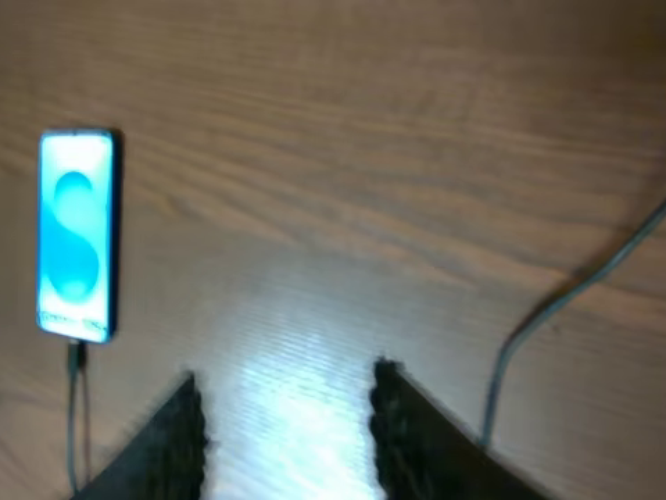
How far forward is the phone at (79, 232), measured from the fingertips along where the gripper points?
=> 0.243m
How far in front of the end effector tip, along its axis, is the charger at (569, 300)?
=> 0.133m
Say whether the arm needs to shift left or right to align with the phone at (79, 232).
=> left
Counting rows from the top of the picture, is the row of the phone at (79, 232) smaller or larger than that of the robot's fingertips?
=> smaller
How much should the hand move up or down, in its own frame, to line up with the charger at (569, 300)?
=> down by 0.052m
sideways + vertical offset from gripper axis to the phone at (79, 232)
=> left by 0.150m, then down by 0.060m
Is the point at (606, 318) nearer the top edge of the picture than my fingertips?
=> yes
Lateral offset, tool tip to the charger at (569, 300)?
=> right by 0.155m
